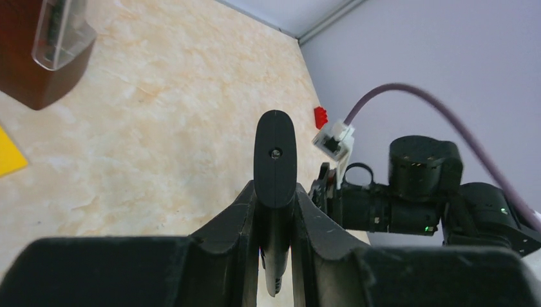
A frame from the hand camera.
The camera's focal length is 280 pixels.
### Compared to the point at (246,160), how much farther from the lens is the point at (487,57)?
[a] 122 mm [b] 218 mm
a

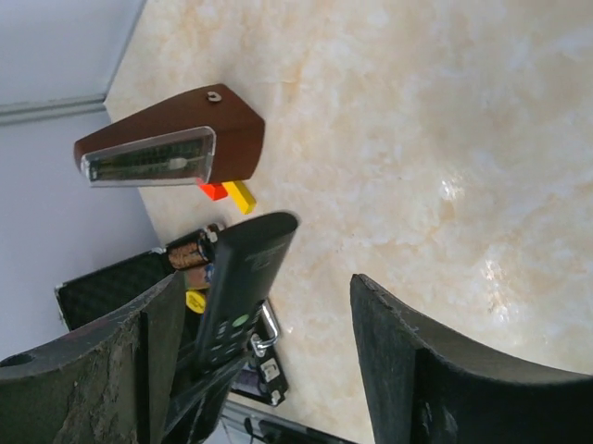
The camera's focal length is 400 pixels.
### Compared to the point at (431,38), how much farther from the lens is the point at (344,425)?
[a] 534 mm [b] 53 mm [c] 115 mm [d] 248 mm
d

